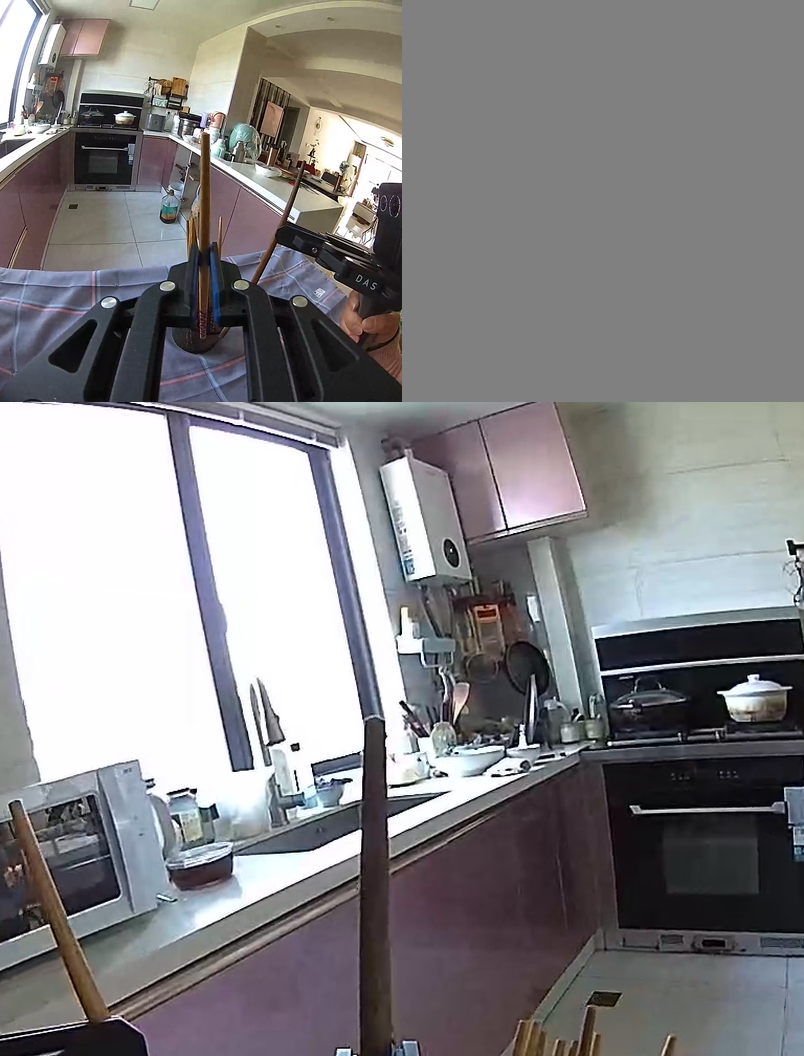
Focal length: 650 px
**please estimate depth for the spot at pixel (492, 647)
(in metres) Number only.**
2.84

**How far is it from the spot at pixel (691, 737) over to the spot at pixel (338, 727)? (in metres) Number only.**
1.29

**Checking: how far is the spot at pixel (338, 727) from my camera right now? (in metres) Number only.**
2.41

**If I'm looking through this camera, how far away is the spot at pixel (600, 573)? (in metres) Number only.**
2.77

